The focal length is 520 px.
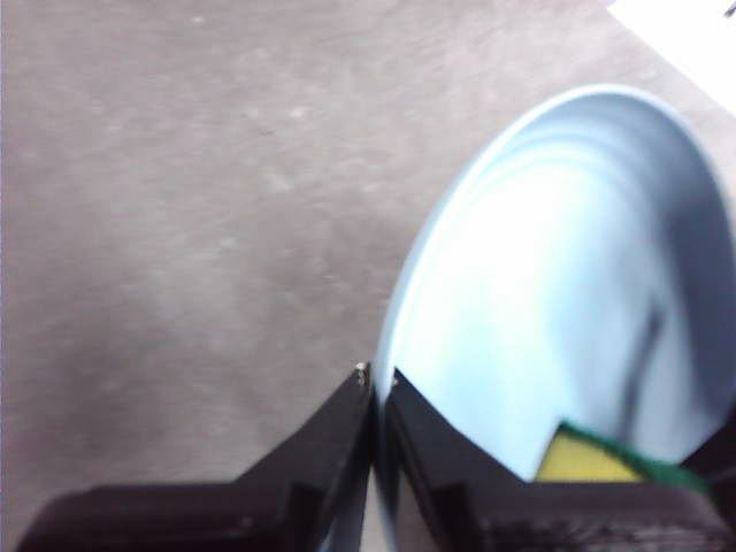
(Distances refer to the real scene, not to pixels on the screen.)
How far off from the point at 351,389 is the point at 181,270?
0.303 m

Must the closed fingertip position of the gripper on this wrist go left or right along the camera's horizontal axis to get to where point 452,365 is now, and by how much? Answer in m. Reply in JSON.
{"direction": "right", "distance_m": 0.023}

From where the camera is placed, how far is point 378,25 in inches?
24.14

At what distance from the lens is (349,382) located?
117 mm

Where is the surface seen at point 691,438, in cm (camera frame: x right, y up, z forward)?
(11.8, -6.1, 19.7)

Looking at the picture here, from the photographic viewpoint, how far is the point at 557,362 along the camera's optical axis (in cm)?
18.4

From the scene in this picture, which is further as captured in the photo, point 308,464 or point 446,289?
point 446,289

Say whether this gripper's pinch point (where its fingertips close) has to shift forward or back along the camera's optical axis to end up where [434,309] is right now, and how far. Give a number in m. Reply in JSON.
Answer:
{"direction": "forward", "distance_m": 0.022}

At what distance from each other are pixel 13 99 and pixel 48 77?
3.7 centimetres

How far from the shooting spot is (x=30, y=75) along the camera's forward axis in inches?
17.45

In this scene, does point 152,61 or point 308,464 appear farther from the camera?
point 152,61

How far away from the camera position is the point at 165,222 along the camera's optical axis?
401mm

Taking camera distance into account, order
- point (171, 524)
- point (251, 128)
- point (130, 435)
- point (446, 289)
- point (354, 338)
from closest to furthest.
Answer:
point (171, 524), point (446, 289), point (130, 435), point (354, 338), point (251, 128)

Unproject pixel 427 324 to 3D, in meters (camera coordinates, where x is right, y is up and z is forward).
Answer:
(0.015, -0.014, 0.153)

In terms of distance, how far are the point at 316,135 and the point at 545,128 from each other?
354 mm

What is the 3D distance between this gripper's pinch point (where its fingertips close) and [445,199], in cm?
5.7

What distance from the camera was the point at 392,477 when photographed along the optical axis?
107 mm

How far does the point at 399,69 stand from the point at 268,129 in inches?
7.27

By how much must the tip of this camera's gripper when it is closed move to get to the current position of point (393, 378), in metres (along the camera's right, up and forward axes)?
(0.004, 0.004, -0.014)

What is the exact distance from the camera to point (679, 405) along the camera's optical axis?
0.201 meters

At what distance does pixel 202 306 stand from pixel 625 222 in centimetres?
28.0

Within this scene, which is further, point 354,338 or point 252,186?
point 252,186

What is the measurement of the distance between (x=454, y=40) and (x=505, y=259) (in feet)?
1.791

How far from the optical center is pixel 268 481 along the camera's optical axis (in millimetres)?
76

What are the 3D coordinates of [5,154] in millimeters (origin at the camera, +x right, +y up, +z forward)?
(-282, 93, 397)

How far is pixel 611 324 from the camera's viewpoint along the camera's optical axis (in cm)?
19.7

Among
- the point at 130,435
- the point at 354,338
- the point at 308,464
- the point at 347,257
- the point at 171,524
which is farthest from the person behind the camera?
the point at 347,257
